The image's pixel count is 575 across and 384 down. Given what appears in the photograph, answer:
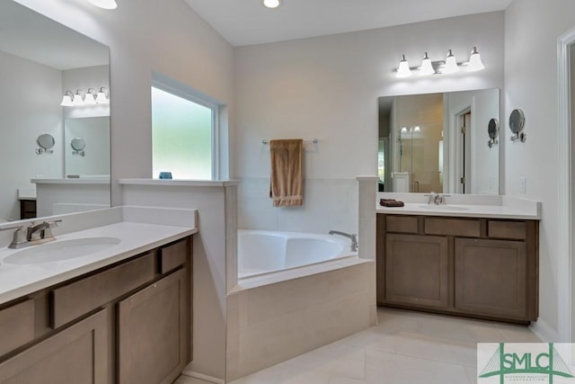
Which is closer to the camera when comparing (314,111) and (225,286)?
(225,286)

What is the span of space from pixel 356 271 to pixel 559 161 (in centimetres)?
146

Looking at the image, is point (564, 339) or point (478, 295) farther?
point (478, 295)

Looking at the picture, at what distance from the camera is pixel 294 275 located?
1830 millimetres

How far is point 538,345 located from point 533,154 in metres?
1.33

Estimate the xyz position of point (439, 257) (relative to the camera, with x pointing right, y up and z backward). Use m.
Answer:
(1.22, -0.52, -2.29)

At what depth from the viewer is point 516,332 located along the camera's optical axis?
6.89 feet

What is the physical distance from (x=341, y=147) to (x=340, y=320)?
1.71 meters

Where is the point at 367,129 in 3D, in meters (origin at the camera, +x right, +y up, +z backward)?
(0.83, 0.64, -2.96)

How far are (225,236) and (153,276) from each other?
393 mm

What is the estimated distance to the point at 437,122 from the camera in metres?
2.83

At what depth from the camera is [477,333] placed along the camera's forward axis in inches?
82.4

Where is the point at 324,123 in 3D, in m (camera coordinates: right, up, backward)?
(0.40, 0.73, -3.07)

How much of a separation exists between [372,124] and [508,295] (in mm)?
1843

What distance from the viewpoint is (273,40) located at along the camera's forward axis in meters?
3.13

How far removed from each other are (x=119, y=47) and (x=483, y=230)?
287 centimetres

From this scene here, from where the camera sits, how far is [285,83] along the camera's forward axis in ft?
10.4

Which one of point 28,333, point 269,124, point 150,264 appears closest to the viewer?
point 28,333

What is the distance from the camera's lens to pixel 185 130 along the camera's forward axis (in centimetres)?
292

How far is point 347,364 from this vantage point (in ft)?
5.70

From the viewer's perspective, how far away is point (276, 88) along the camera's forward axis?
3213 mm

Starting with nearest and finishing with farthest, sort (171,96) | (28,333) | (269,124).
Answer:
(28,333)
(171,96)
(269,124)

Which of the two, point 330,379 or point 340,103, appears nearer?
point 330,379
